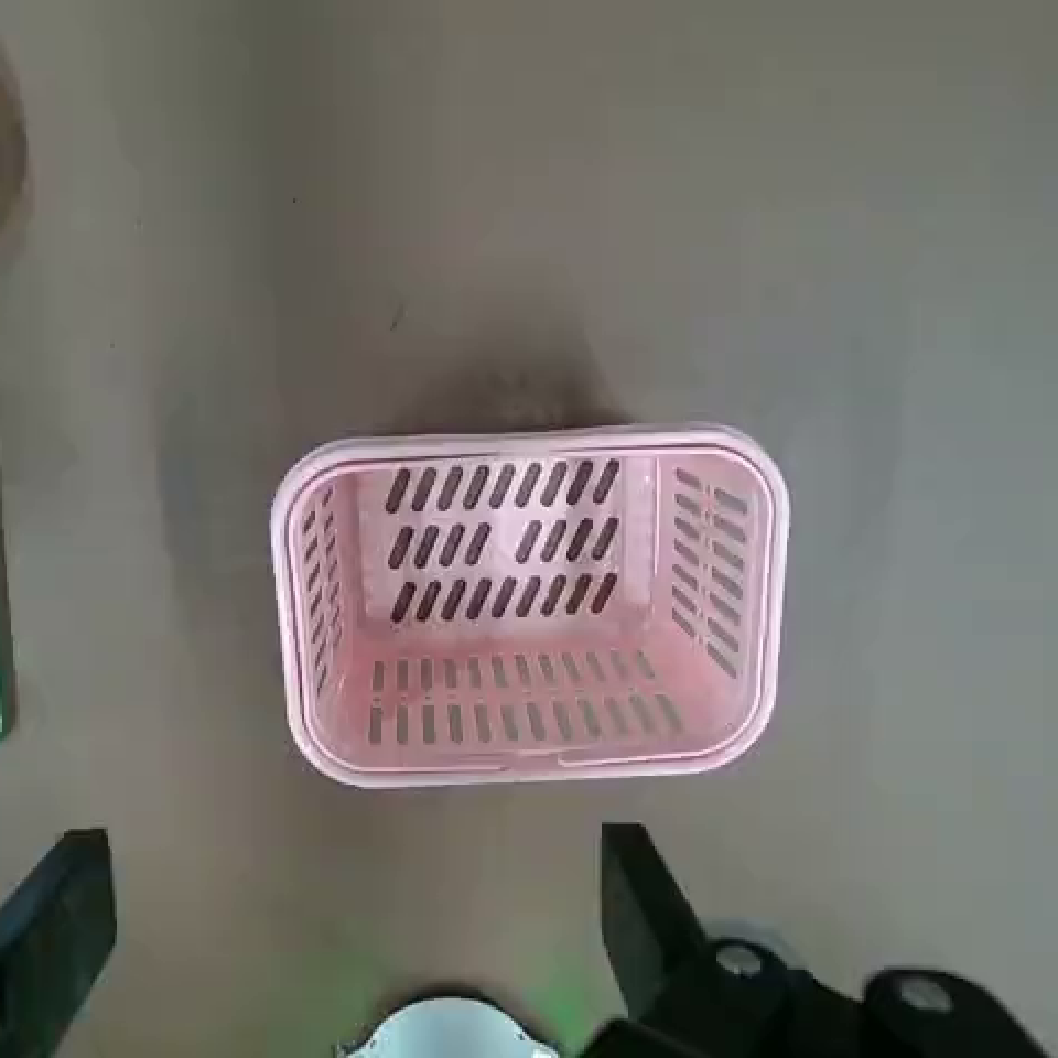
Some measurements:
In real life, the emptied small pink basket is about 272 mm long.
